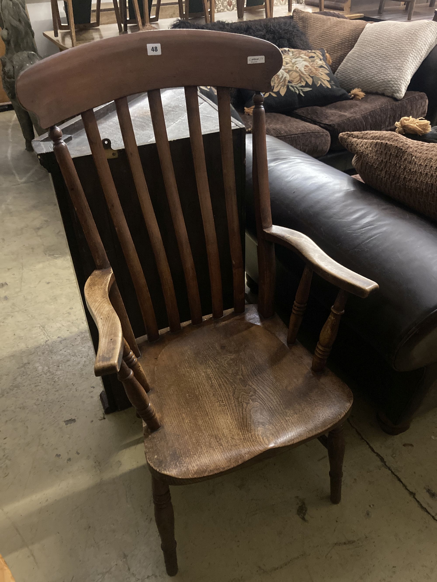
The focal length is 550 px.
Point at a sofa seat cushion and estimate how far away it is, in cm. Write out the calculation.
Pixel: (363, 114)
Edges: (293, 115), (427, 105)
Apparent size = √((427 - 293)² + (115 - 105)²) = 134 px
Real size ≈ 53.4 cm
Distance = focal length · real size / apparent size = 550 · 53.4 / 134 = 219.2 cm
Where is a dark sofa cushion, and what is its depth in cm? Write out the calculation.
Pixel: (257, 29)
Edges: (174, 22), (305, 36)
Apparent size = √((305 - 174)² + (36 - 22)²) = 132 px
Real size ≈ 54.9 cm
Distance = focal length · real size / apparent size = 550 · 54.9 / 132 = 228.8 cm
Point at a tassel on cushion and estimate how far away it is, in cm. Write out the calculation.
Pixel: (413, 126)
Edges: (394, 124), (430, 126)
Apparent size = √((430 - 394)² + (126 - 124)²) = 36 px
Real size ≈ 9.5 cm
Distance = focal length · real size / apparent size = 550 · 9.5 / 36 = 145.1 cm
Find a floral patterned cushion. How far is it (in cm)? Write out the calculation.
Pixel: (300, 83)
Edges: (245, 100), (332, 74)
Apparent size = √((332 - 245)² + (100 - 74)²) = 91 px
Real size ≈ 36.5 cm
Distance = focal length · real size / apparent size = 550 · 36.5 / 91 = 220.6 cm
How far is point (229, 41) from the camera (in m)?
1.09
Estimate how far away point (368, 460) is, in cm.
135.0
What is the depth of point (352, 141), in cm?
130.7
